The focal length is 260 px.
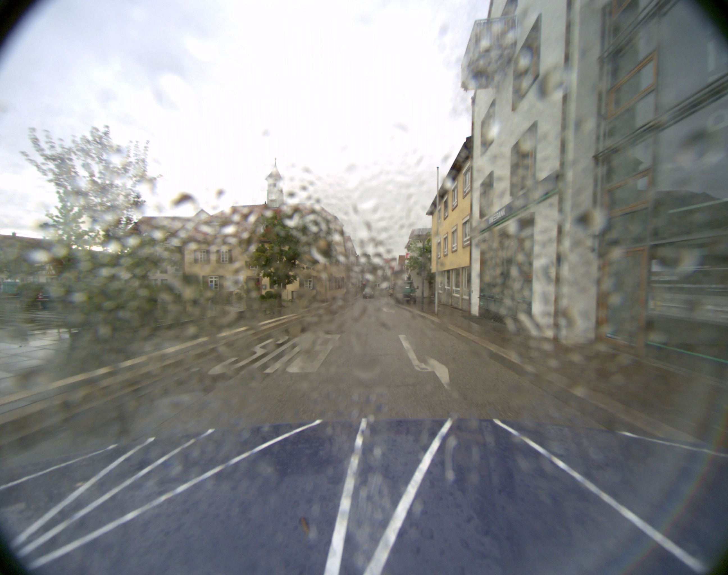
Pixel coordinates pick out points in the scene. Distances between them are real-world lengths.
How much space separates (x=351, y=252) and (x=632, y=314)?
7074cm

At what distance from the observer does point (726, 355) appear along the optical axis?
589 centimetres

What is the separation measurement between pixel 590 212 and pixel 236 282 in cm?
3062

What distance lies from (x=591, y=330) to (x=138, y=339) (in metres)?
12.3

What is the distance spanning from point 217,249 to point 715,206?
33949 mm

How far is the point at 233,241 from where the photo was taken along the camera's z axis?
28.6 meters

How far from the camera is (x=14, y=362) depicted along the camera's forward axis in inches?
212

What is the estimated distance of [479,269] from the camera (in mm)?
13231

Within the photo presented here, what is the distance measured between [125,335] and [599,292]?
1306cm

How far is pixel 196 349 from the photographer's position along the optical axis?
6.77m

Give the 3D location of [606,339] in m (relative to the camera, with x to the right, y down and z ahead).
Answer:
(5.71, 1.17, 6.05)

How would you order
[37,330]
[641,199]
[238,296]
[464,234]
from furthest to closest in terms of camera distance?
[238,296], [464,234], [37,330], [641,199]

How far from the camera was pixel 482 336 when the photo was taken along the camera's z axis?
8223 mm

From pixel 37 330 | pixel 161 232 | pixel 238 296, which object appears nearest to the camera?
pixel 37 330

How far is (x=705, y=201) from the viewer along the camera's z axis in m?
4.23

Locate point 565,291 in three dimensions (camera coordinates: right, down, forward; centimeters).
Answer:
(499, 2, 638)

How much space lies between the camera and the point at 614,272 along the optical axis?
6167 millimetres

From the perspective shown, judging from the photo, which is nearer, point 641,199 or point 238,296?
point 641,199

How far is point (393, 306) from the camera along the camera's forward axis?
21616 millimetres

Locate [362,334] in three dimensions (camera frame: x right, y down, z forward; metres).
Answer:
(-0.10, 1.62, 9.38)

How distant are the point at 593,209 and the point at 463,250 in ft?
36.5

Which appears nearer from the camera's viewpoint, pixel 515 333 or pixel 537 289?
pixel 537 289

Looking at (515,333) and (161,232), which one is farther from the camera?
(161,232)
